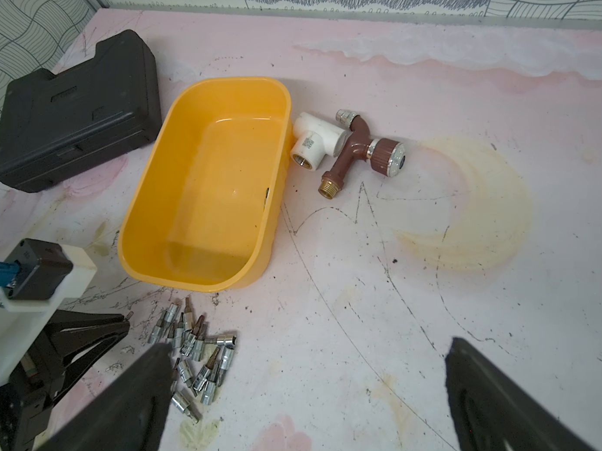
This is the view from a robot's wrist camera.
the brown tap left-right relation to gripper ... Right
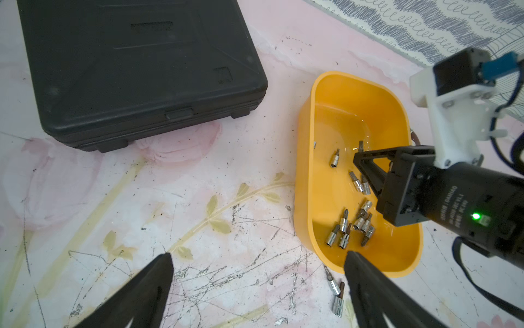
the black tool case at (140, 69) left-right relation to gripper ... Left
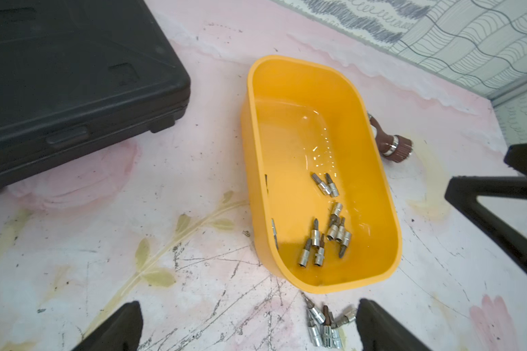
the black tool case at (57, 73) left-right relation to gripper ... Left
